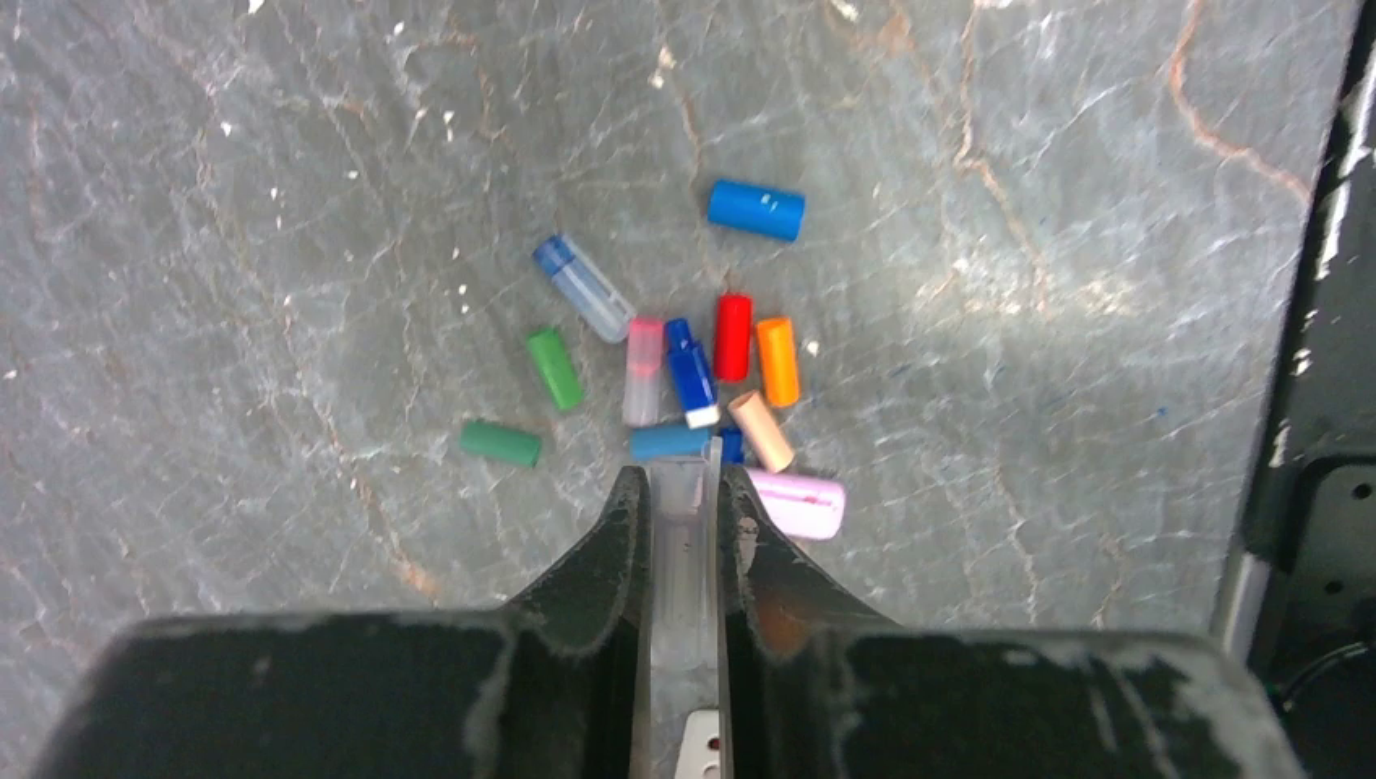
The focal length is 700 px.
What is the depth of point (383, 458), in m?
0.290
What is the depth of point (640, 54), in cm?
23.0
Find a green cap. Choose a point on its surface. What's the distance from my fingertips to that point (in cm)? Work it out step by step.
Where the fingertips would meet: at (689, 479), depth: about 14.9 cm
Green cap: at (547, 344), depth: about 25.8 cm
Forward = object depth - fingertip depth = 25.8 - 14.9 = 10.9 cm
Right of the fingertips: about -5.4 cm
Down from the fingertips: about -3.6 cm
Total distance = sqrt(forward^2 + right^2 + down^2) = sqrt(10.9^2 + (-5.4)^2 + (-3.6)^2) = 12.7 cm
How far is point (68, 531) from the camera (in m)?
0.319
